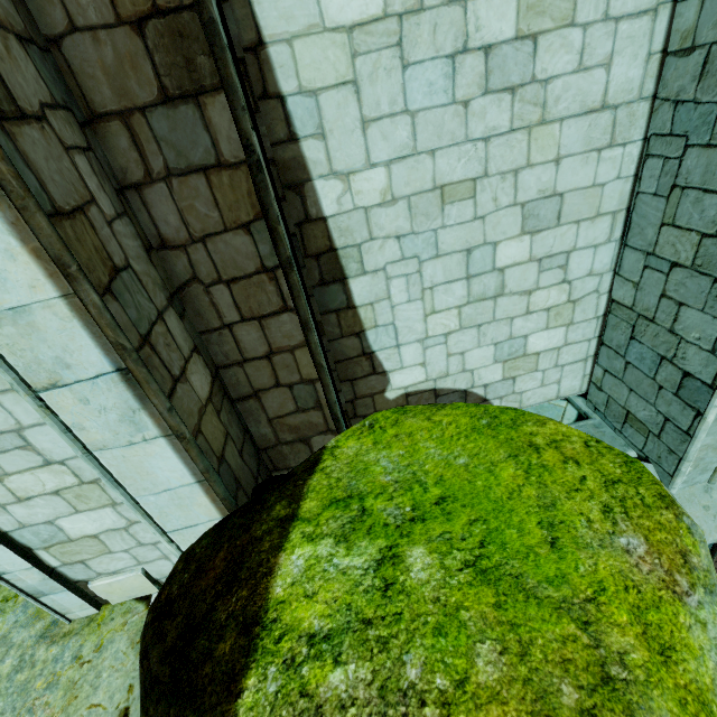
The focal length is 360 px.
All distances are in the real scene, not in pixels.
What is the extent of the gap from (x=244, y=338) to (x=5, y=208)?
1.81m

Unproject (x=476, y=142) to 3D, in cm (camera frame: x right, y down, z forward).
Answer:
(110, -201, 334)

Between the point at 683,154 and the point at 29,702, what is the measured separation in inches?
308

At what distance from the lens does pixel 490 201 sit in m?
3.65

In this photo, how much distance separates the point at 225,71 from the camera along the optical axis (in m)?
2.24

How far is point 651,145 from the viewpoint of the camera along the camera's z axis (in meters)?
3.42

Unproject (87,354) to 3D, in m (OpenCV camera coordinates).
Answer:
(-1.56, -0.02, 2.06)

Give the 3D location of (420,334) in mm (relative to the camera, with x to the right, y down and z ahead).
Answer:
(761, -295, 4391)

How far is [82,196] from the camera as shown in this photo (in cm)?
204

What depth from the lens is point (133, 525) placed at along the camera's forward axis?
11.2 feet

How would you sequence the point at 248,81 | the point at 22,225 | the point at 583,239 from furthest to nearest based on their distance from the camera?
the point at 583,239, the point at 248,81, the point at 22,225

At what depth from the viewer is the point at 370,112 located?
3086mm

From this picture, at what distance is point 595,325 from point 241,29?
16.2 feet

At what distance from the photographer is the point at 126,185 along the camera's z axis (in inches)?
98.7

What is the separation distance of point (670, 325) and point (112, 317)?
487 centimetres

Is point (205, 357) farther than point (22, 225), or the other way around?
point (205, 357)

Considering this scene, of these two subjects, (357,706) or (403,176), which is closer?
(357,706)

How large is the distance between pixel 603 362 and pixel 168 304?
517cm

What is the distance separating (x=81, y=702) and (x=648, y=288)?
6897 mm

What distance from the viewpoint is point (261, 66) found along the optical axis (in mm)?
2811

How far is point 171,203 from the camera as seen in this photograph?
261cm

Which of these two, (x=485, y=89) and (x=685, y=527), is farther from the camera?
(x=485, y=89)

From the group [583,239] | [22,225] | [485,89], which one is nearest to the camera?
[22,225]
